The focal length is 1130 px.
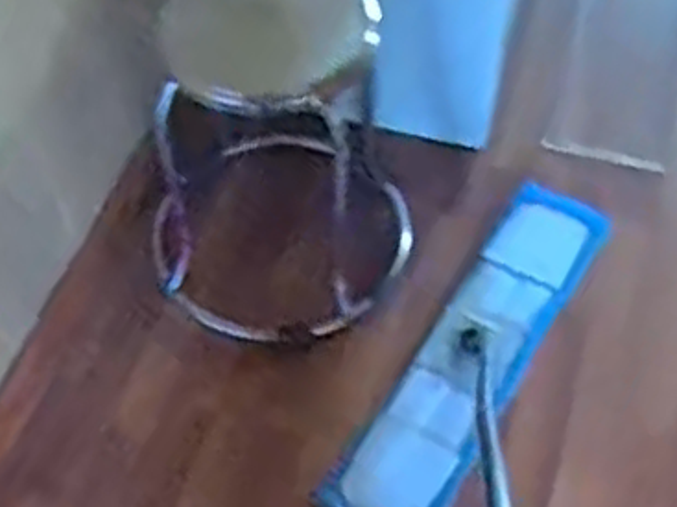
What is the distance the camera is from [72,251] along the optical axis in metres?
1.534

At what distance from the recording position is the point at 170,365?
1518 millimetres

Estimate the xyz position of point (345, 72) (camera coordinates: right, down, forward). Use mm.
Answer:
(8, -207, 1304)

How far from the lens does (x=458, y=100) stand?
1600 millimetres

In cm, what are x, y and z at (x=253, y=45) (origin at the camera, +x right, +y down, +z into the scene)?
(-11.0, -26.9, 146.5)

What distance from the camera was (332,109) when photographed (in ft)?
4.307

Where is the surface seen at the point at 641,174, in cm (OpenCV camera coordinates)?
(45.4, -11.9, 173.0)

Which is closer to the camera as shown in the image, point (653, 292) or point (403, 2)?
point (403, 2)

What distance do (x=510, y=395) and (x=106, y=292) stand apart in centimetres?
55.0

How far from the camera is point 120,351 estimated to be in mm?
1504

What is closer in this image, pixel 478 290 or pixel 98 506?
pixel 98 506

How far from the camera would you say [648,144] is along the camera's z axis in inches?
68.52

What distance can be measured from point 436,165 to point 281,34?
1.194 ft

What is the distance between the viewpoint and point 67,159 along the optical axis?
1.513 m

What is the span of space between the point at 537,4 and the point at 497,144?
0.299 m

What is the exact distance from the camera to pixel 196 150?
152.8 centimetres

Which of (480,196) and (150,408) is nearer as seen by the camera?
(150,408)

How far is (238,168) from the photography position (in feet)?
5.083

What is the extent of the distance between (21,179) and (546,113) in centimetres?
81.3

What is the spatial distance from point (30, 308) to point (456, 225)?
2.017 ft

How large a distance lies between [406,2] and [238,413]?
0.582 metres
